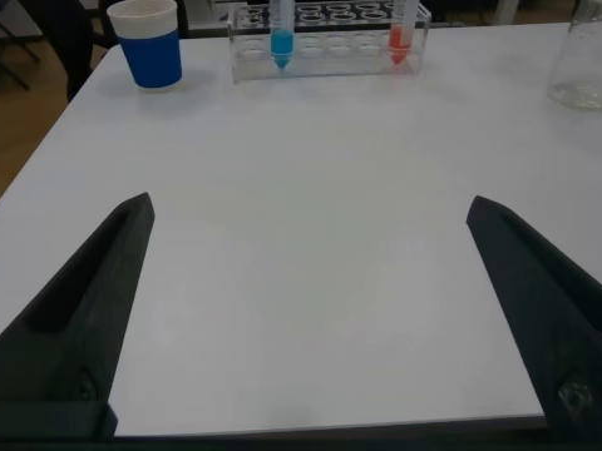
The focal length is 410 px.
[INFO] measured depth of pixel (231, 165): 15.0 in
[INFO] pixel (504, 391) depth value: 9.0 in
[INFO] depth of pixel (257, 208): 13.3 in
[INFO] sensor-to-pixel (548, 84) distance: 18.5 in
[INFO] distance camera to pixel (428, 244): 12.2 in
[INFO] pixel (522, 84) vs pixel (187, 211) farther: Pixel (522, 84)
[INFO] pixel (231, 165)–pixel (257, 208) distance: 2.7 in
